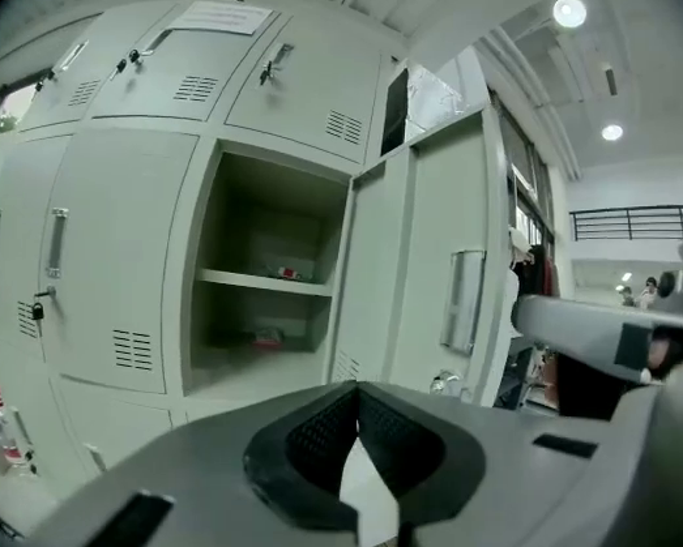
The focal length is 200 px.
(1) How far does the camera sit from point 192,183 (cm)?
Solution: 25.6 cm
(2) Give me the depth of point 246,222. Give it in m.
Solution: 0.652 m
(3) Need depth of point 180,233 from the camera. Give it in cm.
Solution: 25.3 cm
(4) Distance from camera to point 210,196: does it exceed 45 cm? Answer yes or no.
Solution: no
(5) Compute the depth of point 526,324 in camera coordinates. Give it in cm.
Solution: 7.7 cm
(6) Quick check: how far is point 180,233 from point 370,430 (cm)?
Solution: 33.8 cm
